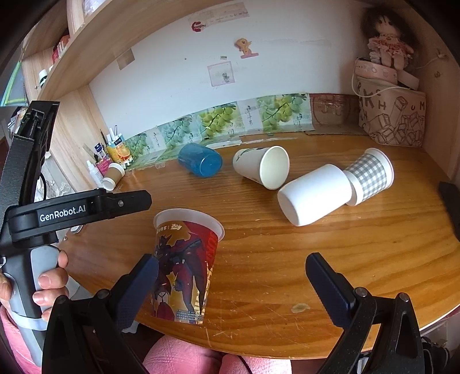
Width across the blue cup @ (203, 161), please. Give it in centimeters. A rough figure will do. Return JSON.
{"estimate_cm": 6}
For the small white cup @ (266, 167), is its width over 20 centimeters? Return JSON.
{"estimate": false}
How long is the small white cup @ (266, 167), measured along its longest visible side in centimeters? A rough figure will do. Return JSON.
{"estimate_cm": 9}
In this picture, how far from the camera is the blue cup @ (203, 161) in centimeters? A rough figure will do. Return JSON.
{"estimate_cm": 35}
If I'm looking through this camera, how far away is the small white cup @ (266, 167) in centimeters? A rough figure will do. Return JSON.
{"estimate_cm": 27}
